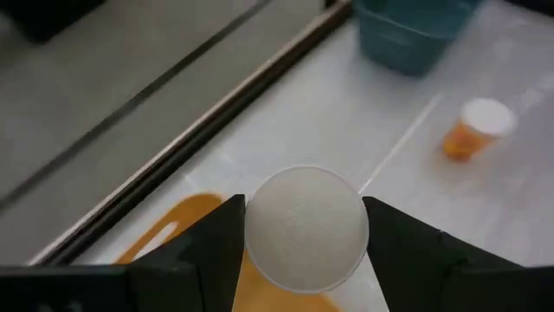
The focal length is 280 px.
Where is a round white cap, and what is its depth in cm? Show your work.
Position in the image: (306, 224)
Edges: (306, 166), (306, 293)
Apparent size = 293 − 166 = 127 px
Physical size ≈ 4.6 cm
Depth = focal length × physical size ÷ apparent size = 280 × 4.6 ÷ 127 = 10.1 cm
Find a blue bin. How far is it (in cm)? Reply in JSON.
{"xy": [421, 35], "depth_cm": 32.6}
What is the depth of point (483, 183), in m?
0.32
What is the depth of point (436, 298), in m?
0.06
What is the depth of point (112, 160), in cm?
138.7
